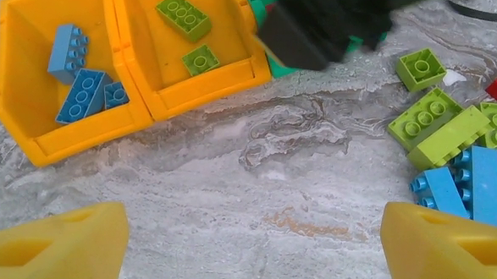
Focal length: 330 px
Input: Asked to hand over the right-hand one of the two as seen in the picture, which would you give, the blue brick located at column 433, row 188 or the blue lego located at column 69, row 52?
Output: the blue brick
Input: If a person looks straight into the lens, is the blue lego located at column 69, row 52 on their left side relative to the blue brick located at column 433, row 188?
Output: no
